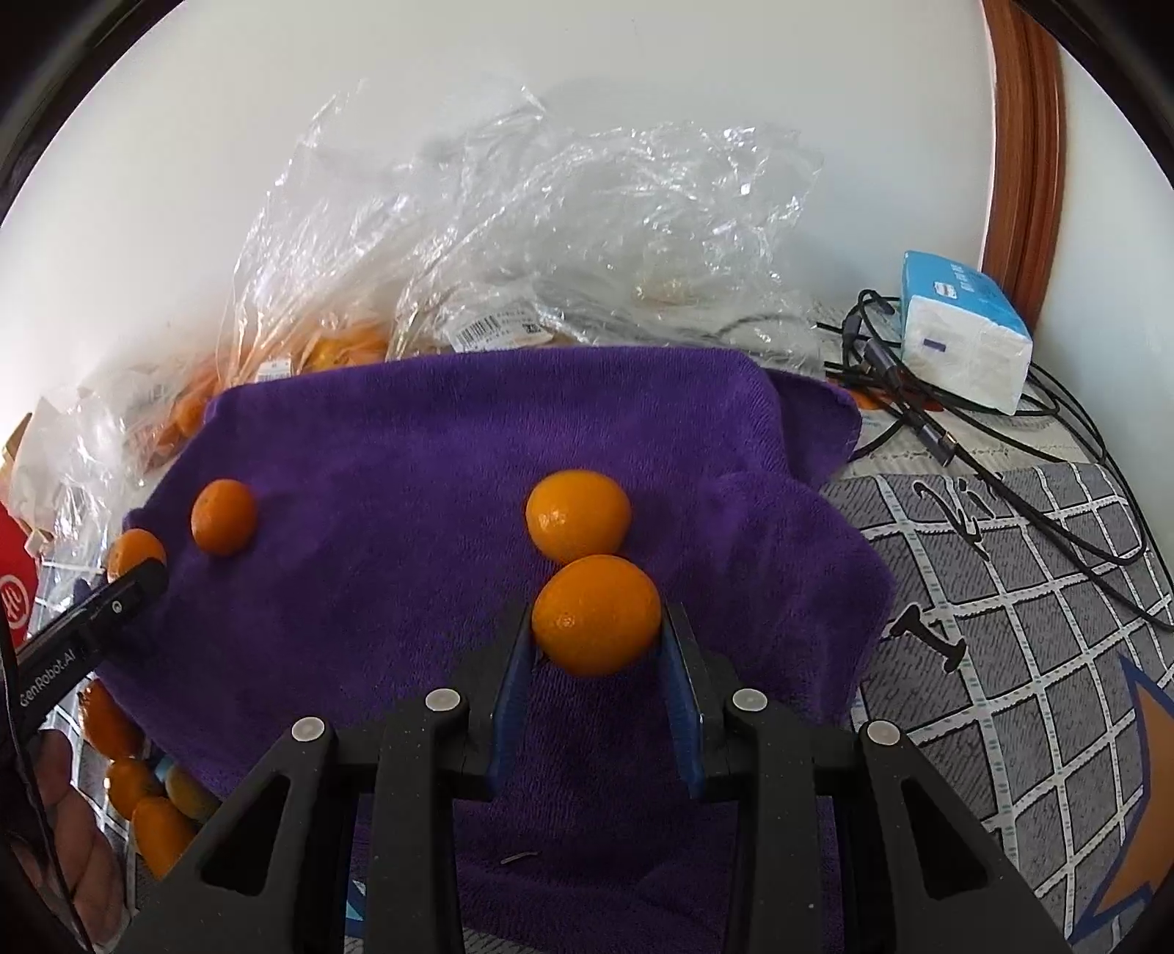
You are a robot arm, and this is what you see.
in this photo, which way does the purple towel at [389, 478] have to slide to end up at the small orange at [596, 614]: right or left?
right
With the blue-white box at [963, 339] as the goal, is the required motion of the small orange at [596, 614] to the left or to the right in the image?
right
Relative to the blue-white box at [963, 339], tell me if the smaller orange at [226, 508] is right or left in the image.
left
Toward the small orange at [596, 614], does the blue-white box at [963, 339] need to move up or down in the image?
down
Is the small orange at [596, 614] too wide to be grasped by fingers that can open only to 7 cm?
no
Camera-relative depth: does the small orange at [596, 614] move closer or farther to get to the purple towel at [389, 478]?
farther
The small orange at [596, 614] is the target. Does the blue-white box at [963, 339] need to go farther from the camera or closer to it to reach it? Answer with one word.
closer
